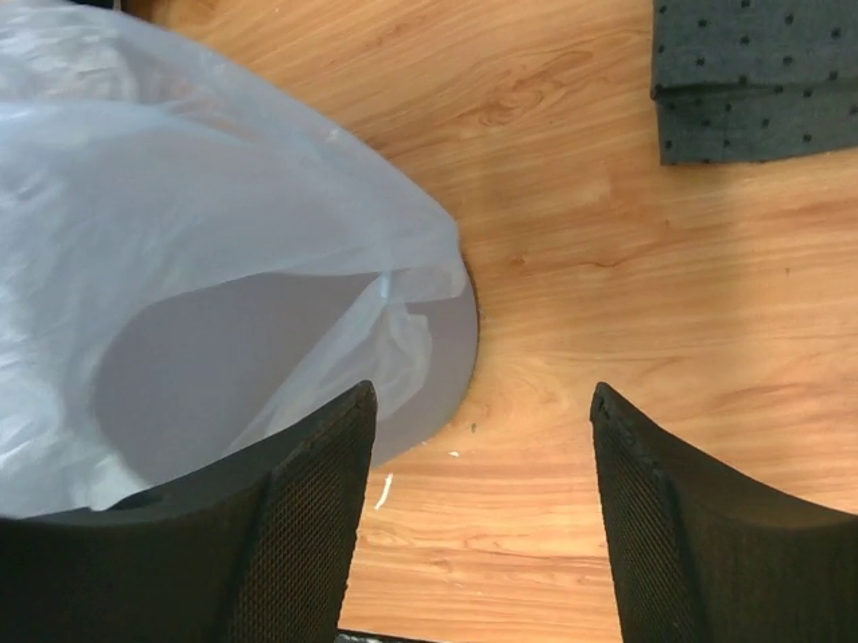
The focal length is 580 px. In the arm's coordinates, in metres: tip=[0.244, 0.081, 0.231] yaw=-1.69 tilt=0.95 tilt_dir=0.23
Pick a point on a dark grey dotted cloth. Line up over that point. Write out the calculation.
Dark grey dotted cloth: pixel (792, 77)
Going straight down, the gripper lands at: (649, 354)
Error right in the image ≈ 0.076 m
Error up in the image ≈ 0.138 m
Image right, in the arm's axes = (cos(yaw), sin(yaw)) = (cos(-1.69), sin(-1.69)) = (-0.119, -0.993)
Image up, in the arm's axes = (-sin(yaw), cos(yaw)) = (0.993, -0.119)
Move = error right × image right + error up × image up = 0.076 × (-0.119, -0.993) + 0.138 × (0.993, -0.119) = (0.128, -0.092) m
Target = tip + move = (0.244, 0.081) + (0.128, -0.092) = (0.372, -0.011) m
Length of the move = √(0.128² + (-0.092)²) = 0.158 m
Lined up to begin with (within 0.02 m)? 0.158 ≥ 0.02, so no
